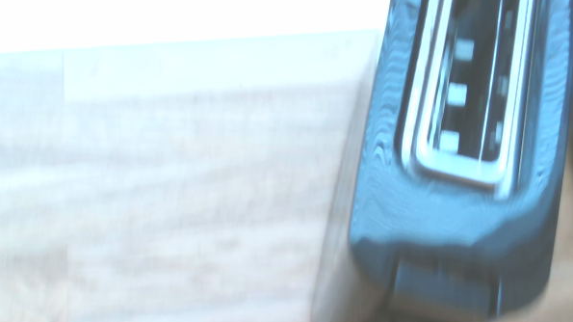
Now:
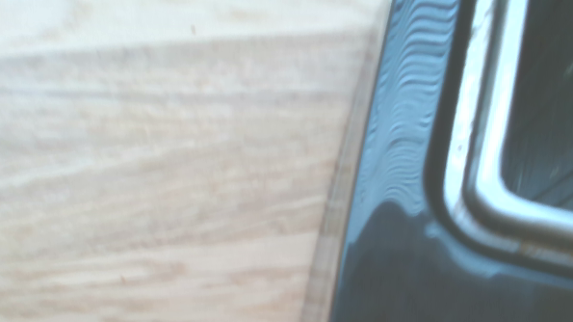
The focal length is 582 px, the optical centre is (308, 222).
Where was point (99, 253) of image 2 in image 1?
[182, 234]
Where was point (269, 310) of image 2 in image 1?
[296, 272]
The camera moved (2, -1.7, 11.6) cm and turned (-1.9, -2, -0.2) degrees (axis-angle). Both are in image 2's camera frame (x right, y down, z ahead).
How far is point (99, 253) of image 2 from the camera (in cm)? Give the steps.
In image 1: (182, 234)
Lens distortion: small
With the camera's turn undone = (182, 234) rotated by (1.9, 2, 0.2) degrees = (203, 214)
Shift in x = 203 - 99 = 104 px
Pixels from centre = 203 - 308 = -105 px
Depth = (focal length * move right - pixels from centre * move ahead) / shift = (582 * 2 - (-105) * 11.6) / 104 = (1164 - (-1218)) / 104 = 2382 / 104 = 22.9 cm
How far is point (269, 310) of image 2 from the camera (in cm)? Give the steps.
In image 1: (296, 272)
Lens distortion: small
With the camera's turn undone = (296, 272) rotated by (1.9, 2, 0.2) degrees = (316, 253)
Shift in y = 253 - 310 = -57 px
Pixels from centre = 253 - 222 = 31 px
Depth = (focal length * move down - pixels from centre * move ahead) / shift = (582 * (-1.7) - 31 * 11.6) / (-57) = (-989.4 - 359.6) / (-57) = -1349 / (-57) = 23.7 cm
